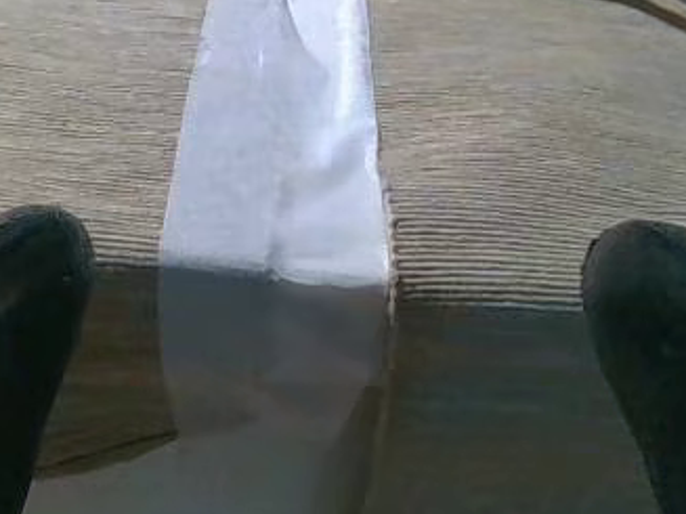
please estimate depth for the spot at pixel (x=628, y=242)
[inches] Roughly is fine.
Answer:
I'd estimate 4in.
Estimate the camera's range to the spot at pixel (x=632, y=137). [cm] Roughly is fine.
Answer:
Roughly 21cm from the viewpoint.
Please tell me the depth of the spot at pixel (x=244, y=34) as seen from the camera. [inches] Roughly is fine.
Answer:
I'd say 9in.
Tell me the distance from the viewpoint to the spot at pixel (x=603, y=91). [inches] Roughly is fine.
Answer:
Looks like 9in.
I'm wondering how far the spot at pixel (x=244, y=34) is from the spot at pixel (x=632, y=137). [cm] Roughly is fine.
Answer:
Close to 10cm.
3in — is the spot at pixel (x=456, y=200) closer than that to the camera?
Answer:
No
